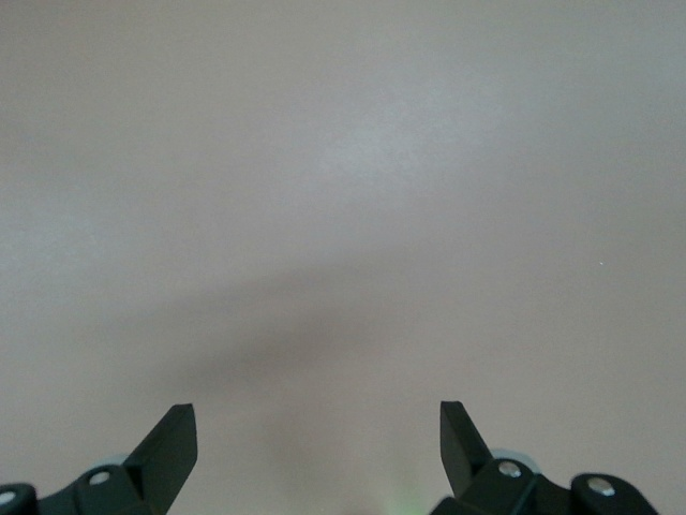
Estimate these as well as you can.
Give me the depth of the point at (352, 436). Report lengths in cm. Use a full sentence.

In camera coordinates, the point at (352, 436) has a depth of 65.6 centimetres.

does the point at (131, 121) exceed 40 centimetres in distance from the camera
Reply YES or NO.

YES.

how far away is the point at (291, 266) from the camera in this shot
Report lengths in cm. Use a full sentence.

Along the camera's viewing axis, the point at (291, 266) is 62.1 centimetres out.

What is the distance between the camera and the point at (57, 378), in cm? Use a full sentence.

The range from the camera to the point at (57, 378) is 64.1 centimetres.

